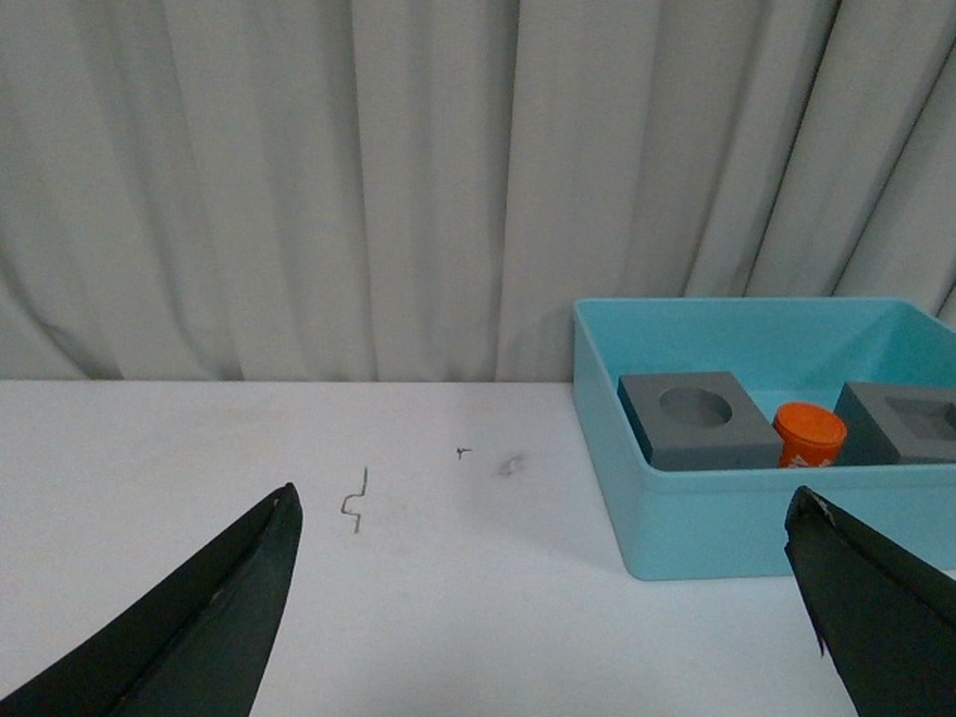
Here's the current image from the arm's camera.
Query: tell me up or down in the wrist image to point at the blue box at (684, 523)
Return JSON.
Result: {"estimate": "down"}
Query: Sideways move to line up with the orange cylinder, please. Report lengths in centimetres. Return JSON. Positive means right.
Result: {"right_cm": 22.1}
Query: Quick one: depth of the orange cylinder in centimetres? Return JSON.
Result: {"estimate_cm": 40.6}
Query: What lateral offset separates the blue box at (684, 523) from the gripper's fingertips in centimetres? Return JSON. Use signs: + is right.
Result: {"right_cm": 11.6}
Query: what's the forward distance to the blue box at (684, 523) from the fingertips along the gripper's axis
Report lengths in centimetres. Return JSON.
Result: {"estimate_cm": 18.5}
